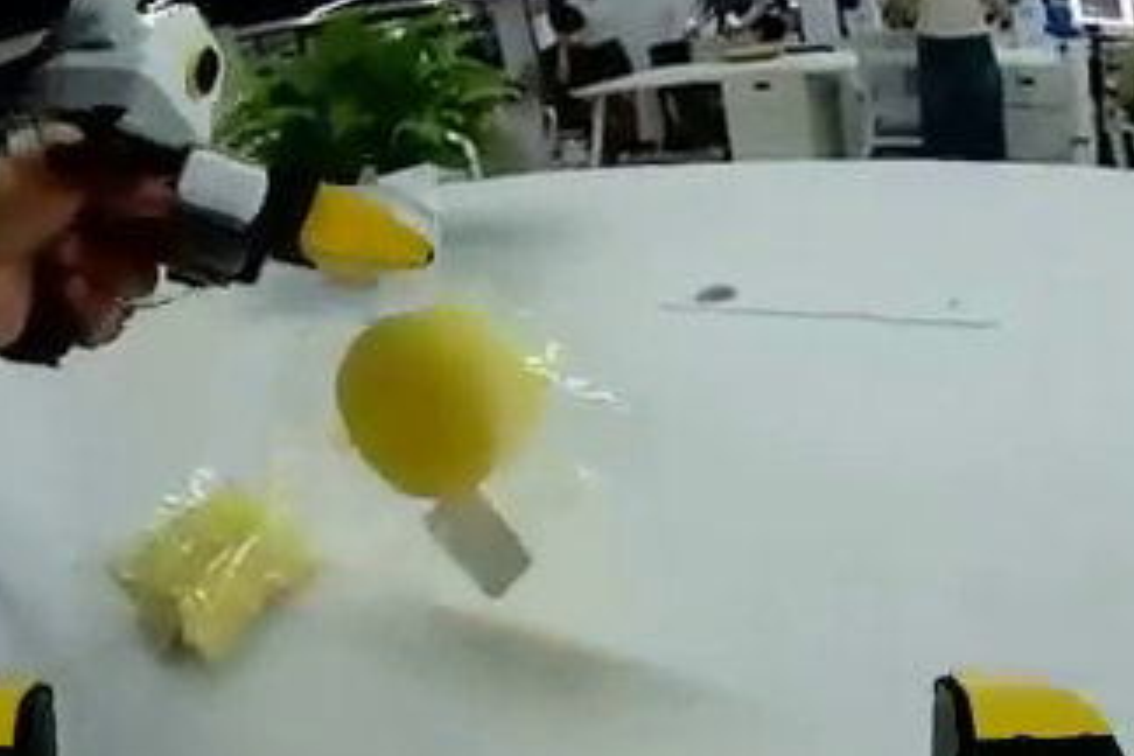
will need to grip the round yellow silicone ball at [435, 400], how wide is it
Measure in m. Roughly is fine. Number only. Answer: 0.07
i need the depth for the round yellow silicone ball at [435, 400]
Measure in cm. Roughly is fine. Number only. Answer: 26
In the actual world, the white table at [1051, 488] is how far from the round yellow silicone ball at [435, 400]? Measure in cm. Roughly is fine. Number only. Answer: 31
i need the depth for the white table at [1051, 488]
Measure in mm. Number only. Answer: 296
